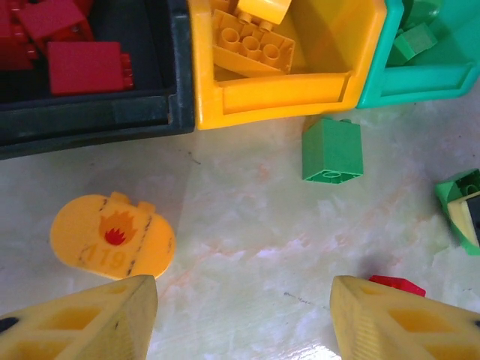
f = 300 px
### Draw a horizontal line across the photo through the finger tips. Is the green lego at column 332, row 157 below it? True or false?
False.

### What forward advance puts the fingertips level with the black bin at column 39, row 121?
7 centimeters.

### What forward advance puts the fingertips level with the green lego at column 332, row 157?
12 centimeters.

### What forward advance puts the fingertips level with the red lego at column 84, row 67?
11 centimeters.

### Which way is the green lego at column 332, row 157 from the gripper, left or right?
Right for the green lego at column 332, row 157.

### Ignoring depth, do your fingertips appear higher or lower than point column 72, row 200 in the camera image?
In the camera image, the fingertips appear lower than point column 72, row 200.

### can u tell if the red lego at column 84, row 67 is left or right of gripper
Left for the red lego at column 84, row 67.

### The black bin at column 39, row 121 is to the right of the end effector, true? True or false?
false

